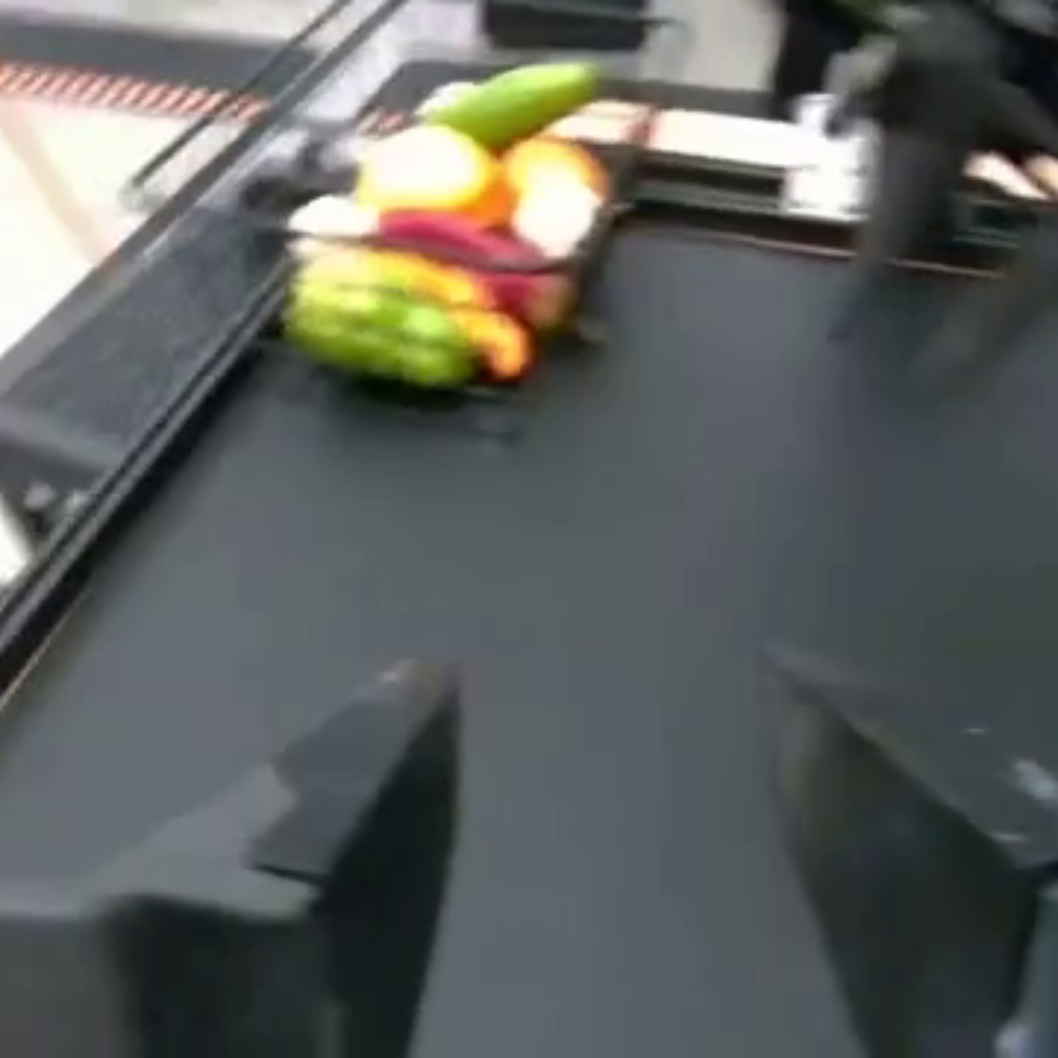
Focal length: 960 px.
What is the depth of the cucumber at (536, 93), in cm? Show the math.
Actual size ~ 8.9 cm
Endpoints: (460, 131), (592, 66)
Size in pixels = sqrt((592 - 460)**2 + (131 - 66)**2) = 147 px
Distance = focal length * actual size / size in pixels = 960 * 8.9 / 147 = 58.1 cm
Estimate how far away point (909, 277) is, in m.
0.605
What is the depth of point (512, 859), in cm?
35.0
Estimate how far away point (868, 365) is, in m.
0.546
